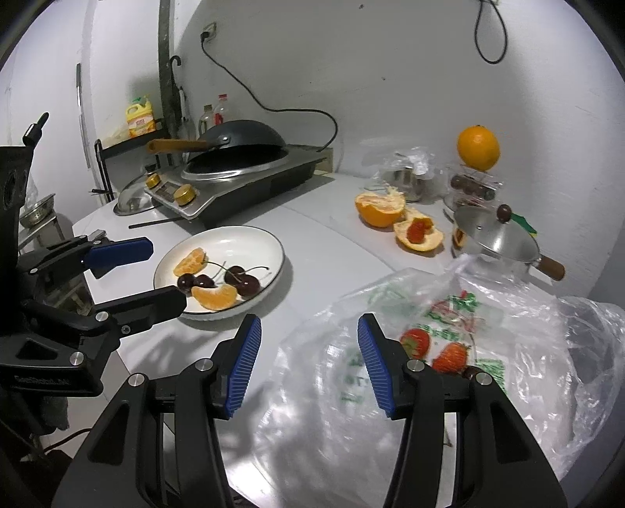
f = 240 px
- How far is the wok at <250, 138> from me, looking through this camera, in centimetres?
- I'd estimate 55.3 cm.
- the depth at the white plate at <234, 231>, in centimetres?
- 37.3 cm.
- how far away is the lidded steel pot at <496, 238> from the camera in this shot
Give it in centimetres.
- It's 28.2 cm away.
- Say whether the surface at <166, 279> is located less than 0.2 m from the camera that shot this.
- no
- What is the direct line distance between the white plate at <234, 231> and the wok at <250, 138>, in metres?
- Straight line: 0.318 m.
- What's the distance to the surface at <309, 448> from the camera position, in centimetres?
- 15.0 cm.
